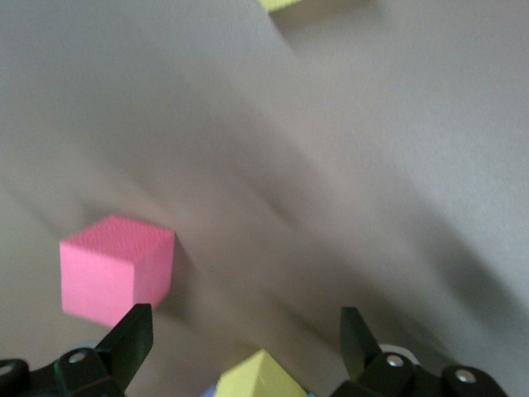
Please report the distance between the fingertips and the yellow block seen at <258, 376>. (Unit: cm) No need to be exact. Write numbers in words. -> thirteen centimetres
